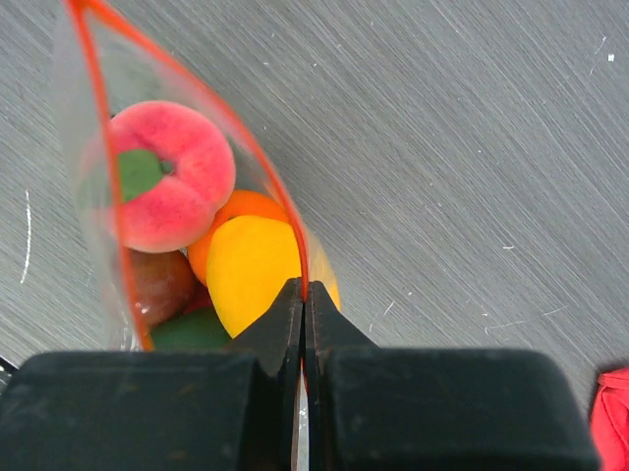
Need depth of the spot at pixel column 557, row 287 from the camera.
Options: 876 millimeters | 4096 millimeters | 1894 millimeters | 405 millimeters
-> 405 millimeters
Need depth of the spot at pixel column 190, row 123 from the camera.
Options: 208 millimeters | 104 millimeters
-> 208 millimeters
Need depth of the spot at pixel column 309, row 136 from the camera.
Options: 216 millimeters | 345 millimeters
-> 345 millimeters
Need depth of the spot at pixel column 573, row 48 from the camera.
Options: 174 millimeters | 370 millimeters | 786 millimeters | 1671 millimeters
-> 370 millimeters
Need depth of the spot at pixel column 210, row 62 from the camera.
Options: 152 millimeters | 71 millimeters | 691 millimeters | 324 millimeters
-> 324 millimeters
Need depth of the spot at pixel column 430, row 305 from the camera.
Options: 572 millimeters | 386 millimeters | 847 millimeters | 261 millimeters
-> 386 millimeters
